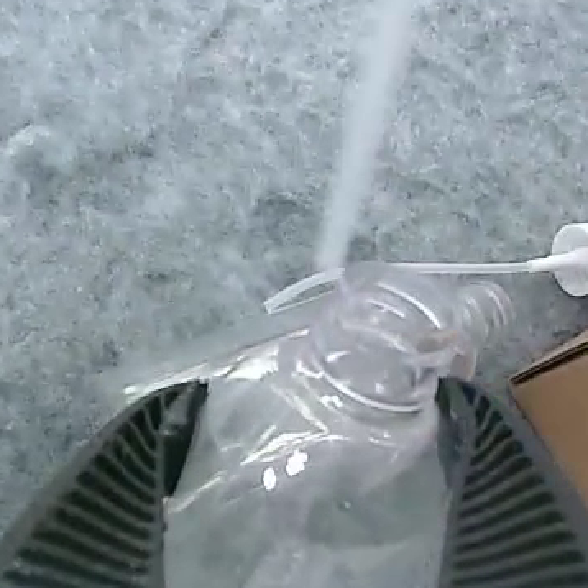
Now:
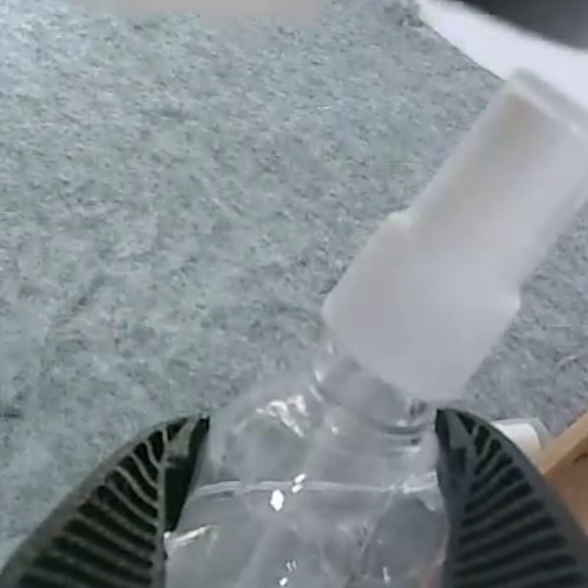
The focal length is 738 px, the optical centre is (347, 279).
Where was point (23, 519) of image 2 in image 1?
[157, 261]
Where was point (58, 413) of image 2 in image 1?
[189, 156]
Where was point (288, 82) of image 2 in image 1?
out of view
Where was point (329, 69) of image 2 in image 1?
out of view
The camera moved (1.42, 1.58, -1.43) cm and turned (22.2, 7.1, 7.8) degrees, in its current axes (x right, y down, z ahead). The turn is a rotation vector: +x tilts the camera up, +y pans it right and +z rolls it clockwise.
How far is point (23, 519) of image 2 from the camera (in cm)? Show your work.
Same point in image 1: (157, 261)
Lens distortion: small
With the camera's turn undone = (157, 261) rotated by (-22.2, -7.1, -7.8) degrees = (56, 602)
Disparity in y = 602 - 519 = 83 px
Pixels from centre = 602 - 279 = 323 px
Depth = (focal length * move down - pixels from centre * move ahead) / disparity = (738 * 1.58 - 323 * (-1.43)) / 83 = (1166.04 - (-461.89)) / 83 = 1627.93 / 83 = 19.6 cm
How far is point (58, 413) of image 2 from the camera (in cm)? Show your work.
Same point in image 1: (189, 156)
Lens distortion: small
With the camera's turn undone = (189, 156) rotated by (-22.2, -7.1, -7.8) degrees = (90, 477)
Disparity in y = 477 - 413 = 64 px
Pixels from centre = 477 - 279 = 198 px
Depth = (focal length * move down - pixels from centre * move ahead) / disparity = (738 * 1.58 - 198 * (-1.43)) / 64 = (1166.04 - (-283.14)) / 64 = 1449.18 / 64 = 22.6 cm
